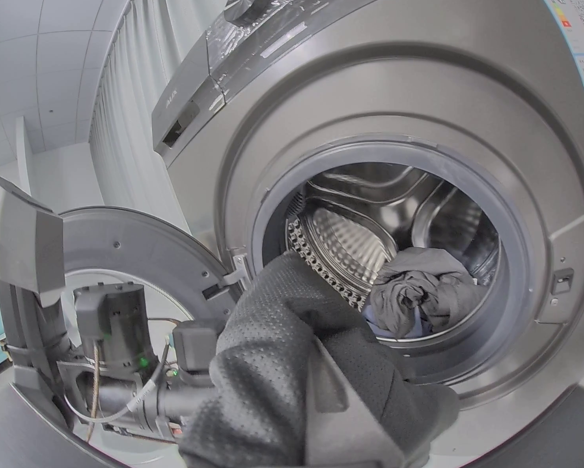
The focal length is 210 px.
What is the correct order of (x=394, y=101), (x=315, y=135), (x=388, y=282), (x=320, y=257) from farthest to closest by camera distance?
(x=320, y=257) → (x=388, y=282) → (x=315, y=135) → (x=394, y=101)

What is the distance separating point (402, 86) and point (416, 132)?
3.7 cm

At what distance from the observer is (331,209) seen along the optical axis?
527 millimetres

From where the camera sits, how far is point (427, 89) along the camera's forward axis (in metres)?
0.112

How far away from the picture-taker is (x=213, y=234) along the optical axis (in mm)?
318

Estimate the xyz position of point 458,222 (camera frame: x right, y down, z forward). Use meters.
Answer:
(0.358, -0.021, 0.365)

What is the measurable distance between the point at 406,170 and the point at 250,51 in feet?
1.173

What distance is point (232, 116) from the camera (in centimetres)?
20.7

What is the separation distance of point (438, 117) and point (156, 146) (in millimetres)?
411

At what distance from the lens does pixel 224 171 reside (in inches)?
9.96

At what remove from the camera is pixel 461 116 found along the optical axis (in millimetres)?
107

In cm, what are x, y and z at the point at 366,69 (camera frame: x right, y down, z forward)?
(5.9, -12.7, 12.6)

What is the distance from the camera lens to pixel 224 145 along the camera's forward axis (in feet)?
0.765

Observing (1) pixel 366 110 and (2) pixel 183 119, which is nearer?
(1) pixel 366 110

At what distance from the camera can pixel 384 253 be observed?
0.478 metres

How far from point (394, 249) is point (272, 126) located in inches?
15.24

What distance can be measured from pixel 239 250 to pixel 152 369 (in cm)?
20.9

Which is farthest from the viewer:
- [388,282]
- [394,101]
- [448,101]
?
[388,282]

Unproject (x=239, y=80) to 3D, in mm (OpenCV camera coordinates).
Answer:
(-56, -162, 179)

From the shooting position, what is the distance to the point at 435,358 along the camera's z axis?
22.2 centimetres

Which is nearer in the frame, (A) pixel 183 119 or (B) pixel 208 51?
(B) pixel 208 51

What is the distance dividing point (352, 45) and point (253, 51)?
3.91 inches

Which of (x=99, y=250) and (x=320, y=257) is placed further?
(x=320, y=257)
